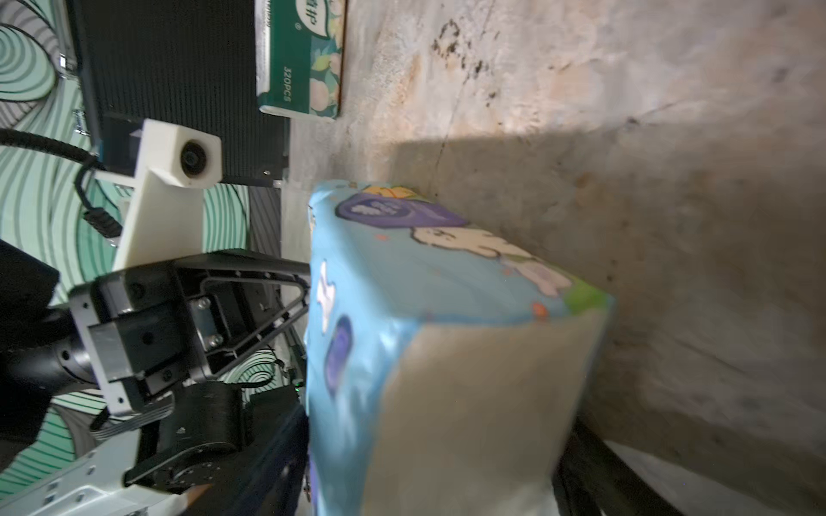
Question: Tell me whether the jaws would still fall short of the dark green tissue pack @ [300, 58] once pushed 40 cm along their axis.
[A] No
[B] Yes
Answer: A

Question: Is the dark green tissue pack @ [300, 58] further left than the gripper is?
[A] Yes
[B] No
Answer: A

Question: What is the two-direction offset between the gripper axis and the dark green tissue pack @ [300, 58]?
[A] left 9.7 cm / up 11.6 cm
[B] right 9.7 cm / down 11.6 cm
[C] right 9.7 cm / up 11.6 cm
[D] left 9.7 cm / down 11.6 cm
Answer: A

